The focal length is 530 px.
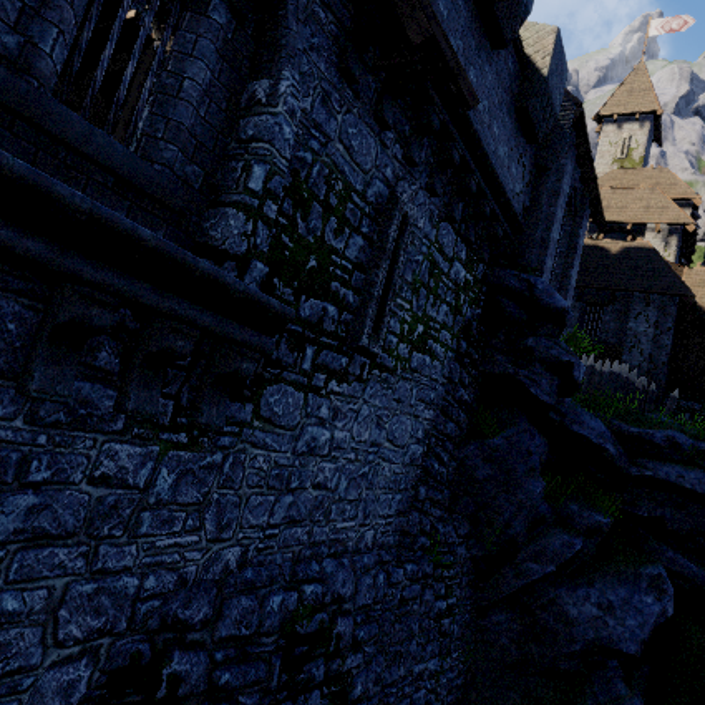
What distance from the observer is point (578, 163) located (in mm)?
17179

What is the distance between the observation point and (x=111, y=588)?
4.70 metres

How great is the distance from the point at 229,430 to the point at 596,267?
24.4m

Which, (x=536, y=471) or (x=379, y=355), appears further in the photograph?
(x=536, y=471)

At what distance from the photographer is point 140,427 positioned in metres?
4.64

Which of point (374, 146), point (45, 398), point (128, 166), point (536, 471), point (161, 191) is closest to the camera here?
point (45, 398)

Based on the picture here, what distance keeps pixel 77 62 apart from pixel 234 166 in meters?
1.68

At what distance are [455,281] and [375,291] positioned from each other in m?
3.41

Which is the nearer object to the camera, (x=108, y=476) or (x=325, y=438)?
(x=108, y=476)

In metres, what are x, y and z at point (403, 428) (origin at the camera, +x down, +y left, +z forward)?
(1.32, -0.86, 9.60)

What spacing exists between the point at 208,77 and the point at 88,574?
4751 millimetres

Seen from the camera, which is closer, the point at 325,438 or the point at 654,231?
the point at 325,438

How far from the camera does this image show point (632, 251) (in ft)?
86.1

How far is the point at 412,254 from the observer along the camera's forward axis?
8.75 meters

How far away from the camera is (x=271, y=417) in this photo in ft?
20.5

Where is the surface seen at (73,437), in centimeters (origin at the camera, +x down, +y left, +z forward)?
(67, 223, 409)

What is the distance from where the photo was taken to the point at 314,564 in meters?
7.48

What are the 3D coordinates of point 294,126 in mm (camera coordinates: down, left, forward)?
(-2385, 622, 5422)

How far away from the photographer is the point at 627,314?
24.7 metres

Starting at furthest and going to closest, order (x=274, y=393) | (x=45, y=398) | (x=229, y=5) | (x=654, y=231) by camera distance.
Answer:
(x=654, y=231)
(x=274, y=393)
(x=229, y=5)
(x=45, y=398)

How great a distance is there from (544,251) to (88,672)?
46.6ft

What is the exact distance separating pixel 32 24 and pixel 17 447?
123 inches

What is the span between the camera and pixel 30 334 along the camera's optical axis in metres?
3.64
